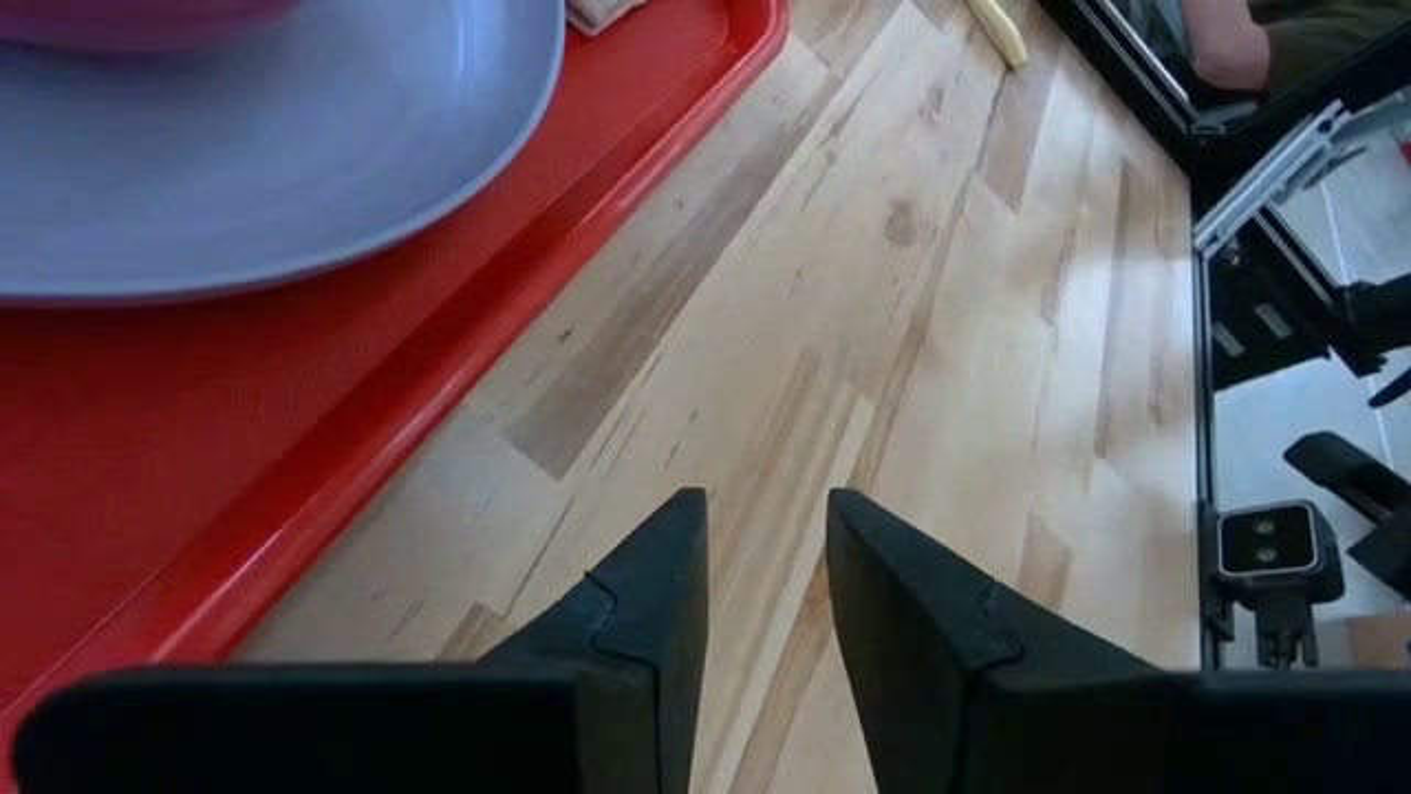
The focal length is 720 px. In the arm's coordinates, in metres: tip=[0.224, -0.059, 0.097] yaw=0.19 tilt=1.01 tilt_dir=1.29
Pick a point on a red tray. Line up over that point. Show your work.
Red tray: pixel (212, 422)
Spot straight below the gripper: (521, 637)
Error right in the image ≈ -0.080 m
Error up in the image ≈ 0.039 m
Image right, in the arm's axes = (cos(yaw), sin(yaw)) = (cos(0.19), sin(0.19)) = (0.982, 0.189)
Image up, in the arm's axes = (-sin(yaw), cos(yaw)) = (-0.189, 0.982)
Move = error right × image right + error up × image up = -0.080 × (0.982, 0.189) + 0.039 × (-0.189, 0.982) = (-0.086, 0.023) m
Target = tip + move = (0.224, -0.059) + (-0.086, 0.023) = (0.138, -0.036) m
Distance to move = √((-0.086)² + 0.023²) = 0.089 m
Lined up to begin with (within 0.02 m)? 0.089 ≥ 0.02, so no
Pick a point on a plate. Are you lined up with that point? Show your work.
Plate: pixel (217, 168)
Spot straight below the gripper: (521, 637)
Error right in the image ≈ -0.098 m
Error up in the image ≈ 0.103 m
Image right, in the arm's axes = (cos(yaw), sin(yaw)) = (cos(0.19), sin(0.19)) = (0.982, 0.189)
Image up, in the arm's axes = (-sin(yaw), cos(yaw)) = (-0.189, 0.982)
Move = error right × image right + error up × image up = -0.098 × (0.982, 0.189) + 0.103 × (-0.189, 0.982) = (-0.116, 0.083) m
Target = tip + move = (0.224, -0.059) + (-0.116, 0.083) = (0.108, 0.024) m
Distance to move = √((-0.116)² + 0.083²) = 0.143 m
Lined up (within 0.02 m)? 0.143 ≥ 0.02, so no
